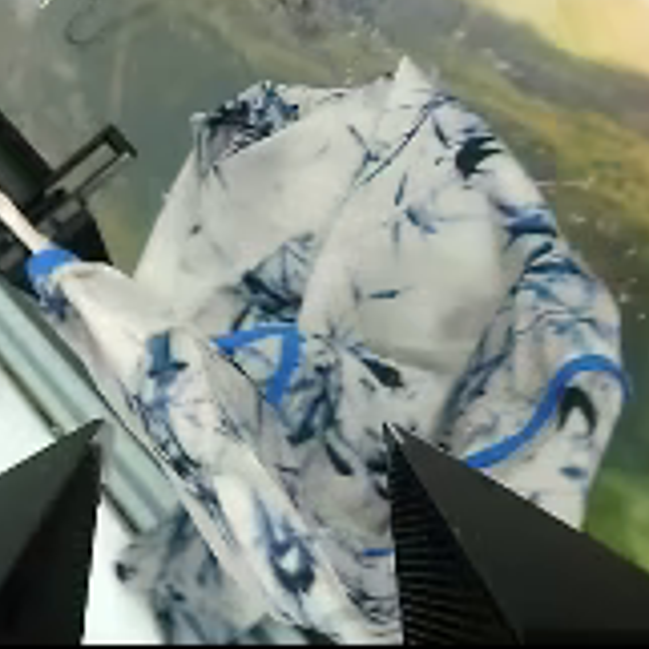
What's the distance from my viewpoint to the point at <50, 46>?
87.6 cm
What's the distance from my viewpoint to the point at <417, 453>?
14.3 cm
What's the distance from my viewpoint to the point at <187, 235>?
63.1 cm
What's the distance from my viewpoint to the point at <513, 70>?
62.6 cm
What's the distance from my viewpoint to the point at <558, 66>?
61.2 cm
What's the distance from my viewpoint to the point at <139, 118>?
77.3 cm
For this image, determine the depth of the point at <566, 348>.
47.0 cm
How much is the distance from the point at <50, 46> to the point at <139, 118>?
17.6 cm
